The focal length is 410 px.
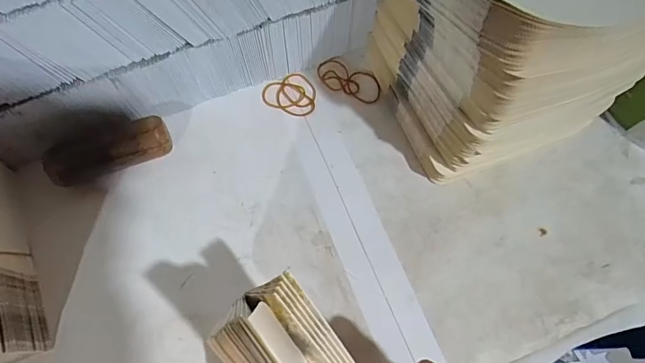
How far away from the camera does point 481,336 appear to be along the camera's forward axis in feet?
1.109

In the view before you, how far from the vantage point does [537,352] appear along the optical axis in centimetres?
33.7

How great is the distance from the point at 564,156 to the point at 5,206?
1.624 feet

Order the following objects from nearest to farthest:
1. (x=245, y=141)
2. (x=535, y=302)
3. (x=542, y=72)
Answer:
1. (x=542, y=72)
2. (x=535, y=302)
3. (x=245, y=141)

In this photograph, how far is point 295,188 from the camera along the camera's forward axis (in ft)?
1.242

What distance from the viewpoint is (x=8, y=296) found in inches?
12.06

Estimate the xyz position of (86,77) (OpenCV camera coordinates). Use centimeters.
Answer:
(-18.5, -8.1, 32.5)

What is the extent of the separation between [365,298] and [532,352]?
140 millimetres

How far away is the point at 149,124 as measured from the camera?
35.7 cm

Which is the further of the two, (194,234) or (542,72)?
(194,234)

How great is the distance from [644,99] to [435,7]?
0.239 metres

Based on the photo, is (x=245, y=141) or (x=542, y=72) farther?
(x=245, y=141)

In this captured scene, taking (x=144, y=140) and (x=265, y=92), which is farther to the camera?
(x=265, y=92)

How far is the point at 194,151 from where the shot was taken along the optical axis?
38.8 centimetres

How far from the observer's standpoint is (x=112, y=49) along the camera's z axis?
0.314 m

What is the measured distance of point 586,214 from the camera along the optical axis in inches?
14.75

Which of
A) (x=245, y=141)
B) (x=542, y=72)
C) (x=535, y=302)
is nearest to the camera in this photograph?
(x=542, y=72)

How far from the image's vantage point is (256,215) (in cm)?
37.1

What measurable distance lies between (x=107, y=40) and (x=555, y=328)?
417 millimetres

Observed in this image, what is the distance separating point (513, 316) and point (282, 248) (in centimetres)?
20.1

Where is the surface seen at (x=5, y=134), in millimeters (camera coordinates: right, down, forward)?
(-257, -38, 336)

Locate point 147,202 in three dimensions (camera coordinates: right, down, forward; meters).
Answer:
(-0.154, 0.018, 0.365)

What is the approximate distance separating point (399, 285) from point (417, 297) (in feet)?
0.059
